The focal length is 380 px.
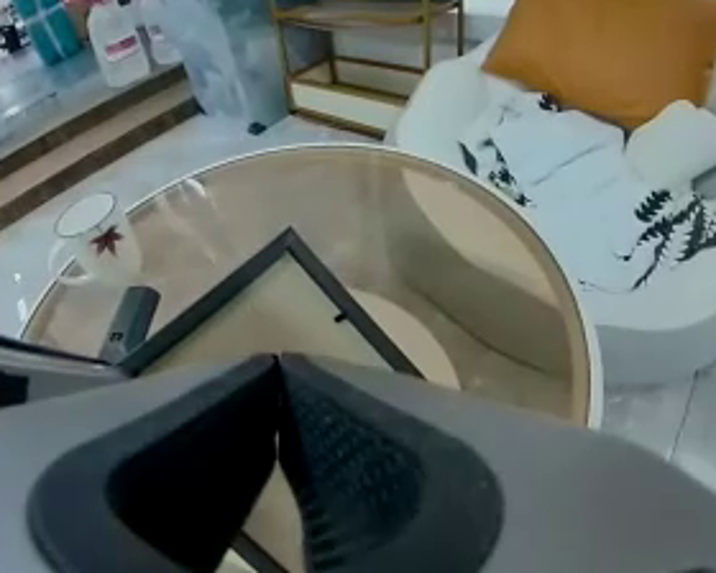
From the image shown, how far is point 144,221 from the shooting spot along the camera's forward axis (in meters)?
0.50

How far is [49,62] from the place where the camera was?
218.6cm

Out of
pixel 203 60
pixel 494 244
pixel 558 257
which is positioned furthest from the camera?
pixel 203 60

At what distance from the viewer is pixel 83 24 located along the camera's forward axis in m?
2.22

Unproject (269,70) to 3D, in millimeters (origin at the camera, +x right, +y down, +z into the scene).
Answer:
(-328, -820, 1292)

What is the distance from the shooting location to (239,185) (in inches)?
21.89

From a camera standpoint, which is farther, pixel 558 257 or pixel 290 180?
pixel 290 180

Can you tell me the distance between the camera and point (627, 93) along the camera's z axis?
0.71 metres

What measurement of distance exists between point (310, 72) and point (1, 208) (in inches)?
56.50

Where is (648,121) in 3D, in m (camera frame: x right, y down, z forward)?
(0.643, -0.307, 0.704)

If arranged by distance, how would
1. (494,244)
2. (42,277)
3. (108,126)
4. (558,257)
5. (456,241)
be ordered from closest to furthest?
1. (558,257)
2. (494,244)
3. (456,241)
4. (42,277)
5. (108,126)

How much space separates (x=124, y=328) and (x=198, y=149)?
1.29 meters

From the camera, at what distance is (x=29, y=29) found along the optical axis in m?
1.93

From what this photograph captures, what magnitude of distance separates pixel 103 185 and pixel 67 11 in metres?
2.30

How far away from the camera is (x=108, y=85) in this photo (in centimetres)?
161.1

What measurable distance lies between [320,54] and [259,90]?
33.8 centimetres

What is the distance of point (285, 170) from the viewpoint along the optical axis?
55.5cm

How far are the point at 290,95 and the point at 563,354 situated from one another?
1.38 m

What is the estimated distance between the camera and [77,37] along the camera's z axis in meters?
2.21

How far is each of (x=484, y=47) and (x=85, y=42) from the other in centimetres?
330.1

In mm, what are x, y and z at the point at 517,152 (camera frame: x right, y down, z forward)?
(366, -281, 813)

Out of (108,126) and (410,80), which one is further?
(108,126)
